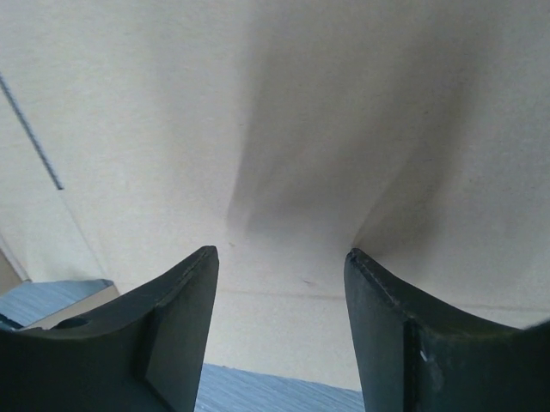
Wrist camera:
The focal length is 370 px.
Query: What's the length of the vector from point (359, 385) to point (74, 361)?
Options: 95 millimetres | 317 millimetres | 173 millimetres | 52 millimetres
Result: 173 millimetres
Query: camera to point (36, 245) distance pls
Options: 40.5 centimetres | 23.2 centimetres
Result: 23.2 centimetres
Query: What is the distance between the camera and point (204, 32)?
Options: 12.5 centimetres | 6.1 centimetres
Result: 12.5 centimetres
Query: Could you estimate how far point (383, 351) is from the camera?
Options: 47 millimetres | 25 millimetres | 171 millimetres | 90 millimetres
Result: 90 millimetres
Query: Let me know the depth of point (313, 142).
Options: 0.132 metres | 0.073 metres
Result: 0.132 metres
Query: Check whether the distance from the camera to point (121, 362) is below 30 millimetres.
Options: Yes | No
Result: No
